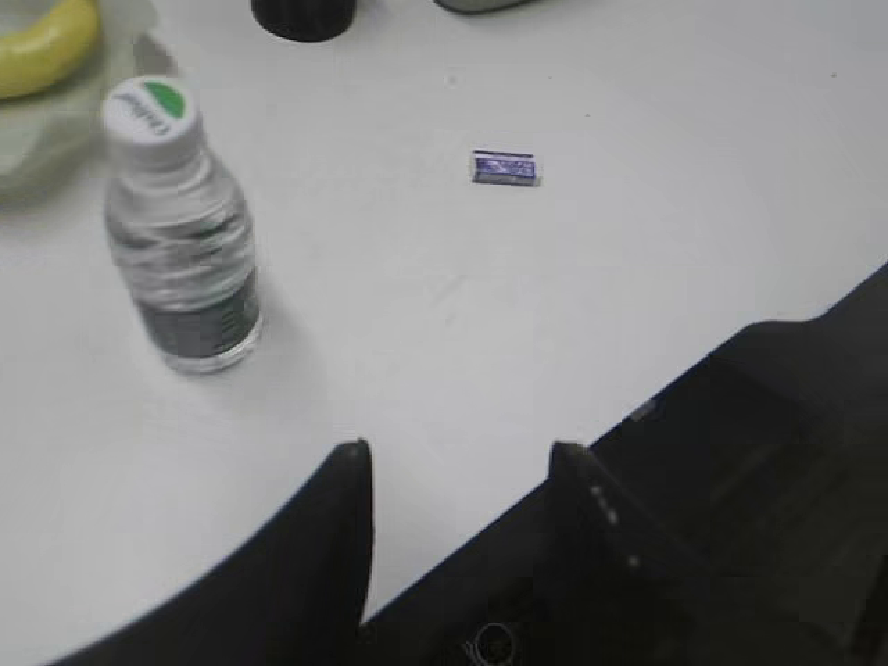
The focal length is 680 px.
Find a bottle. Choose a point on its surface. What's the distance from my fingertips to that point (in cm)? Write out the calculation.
Where the fingertips would meet: pixel (460, 508), depth ≈ 12.0 cm
Bottle: pixel (176, 215), depth ≈ 25.6 cm
Forward = object depth - fingertip depth = 25.6 - 12.0 = 13.6 cm
Right of the fingertips ≈ -10.3 cm
Down from the fingertips ≈ -6.9 cm
Distance = √(forward² + right² + down²) = √(13.6² + (-10.3)² + (-6.9)²) = 18.4 cm
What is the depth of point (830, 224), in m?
0.493
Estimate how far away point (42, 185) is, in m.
0.401
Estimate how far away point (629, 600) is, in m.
0.074
